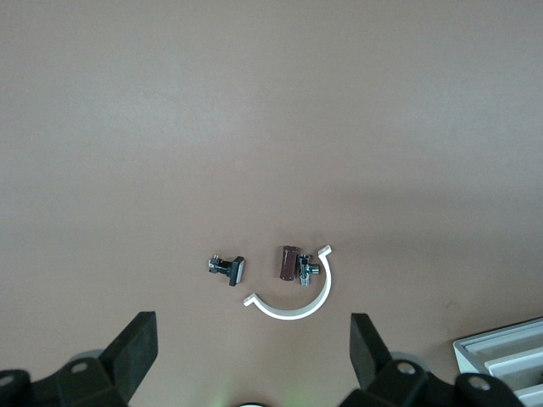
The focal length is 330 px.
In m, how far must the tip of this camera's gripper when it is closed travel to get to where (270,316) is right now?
0.522

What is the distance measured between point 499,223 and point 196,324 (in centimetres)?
62.3

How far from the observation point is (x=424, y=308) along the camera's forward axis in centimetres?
65.0

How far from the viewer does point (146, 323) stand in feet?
0.450

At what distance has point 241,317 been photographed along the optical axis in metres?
0.663

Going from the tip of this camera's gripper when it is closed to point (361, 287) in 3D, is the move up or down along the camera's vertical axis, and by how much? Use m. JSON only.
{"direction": "down", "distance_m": 0.097}

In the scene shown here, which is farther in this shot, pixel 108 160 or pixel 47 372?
pixel 47 372

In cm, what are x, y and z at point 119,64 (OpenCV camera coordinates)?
(-27.7, -25.6, 58.4)

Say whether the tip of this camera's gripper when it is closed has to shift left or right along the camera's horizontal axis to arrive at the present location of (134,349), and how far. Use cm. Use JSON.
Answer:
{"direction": "left", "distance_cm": 4.4}

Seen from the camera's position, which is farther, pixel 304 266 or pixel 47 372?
pixel 47 372

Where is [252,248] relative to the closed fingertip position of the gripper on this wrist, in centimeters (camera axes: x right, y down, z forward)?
(-3.2, 1.7, 47.3)

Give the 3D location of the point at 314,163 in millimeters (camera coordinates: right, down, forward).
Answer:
(74, -81, 606)

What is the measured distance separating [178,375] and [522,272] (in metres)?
0.723

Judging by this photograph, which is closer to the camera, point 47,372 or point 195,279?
point 195,279

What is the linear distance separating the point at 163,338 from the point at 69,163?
393mm

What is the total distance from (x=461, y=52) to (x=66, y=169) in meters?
0.748

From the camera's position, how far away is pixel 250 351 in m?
0.676

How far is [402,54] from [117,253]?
647mm

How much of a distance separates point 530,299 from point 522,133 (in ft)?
1.068

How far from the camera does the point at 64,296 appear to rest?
26.19 inches

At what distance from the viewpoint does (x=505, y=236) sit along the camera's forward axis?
621 millimetres

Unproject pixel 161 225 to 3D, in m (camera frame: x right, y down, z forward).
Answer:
(-0.217, 0.036, 0.634)

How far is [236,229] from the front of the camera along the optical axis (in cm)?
63.1

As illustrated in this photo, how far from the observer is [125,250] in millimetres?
645

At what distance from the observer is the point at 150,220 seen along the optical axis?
2.077 feet
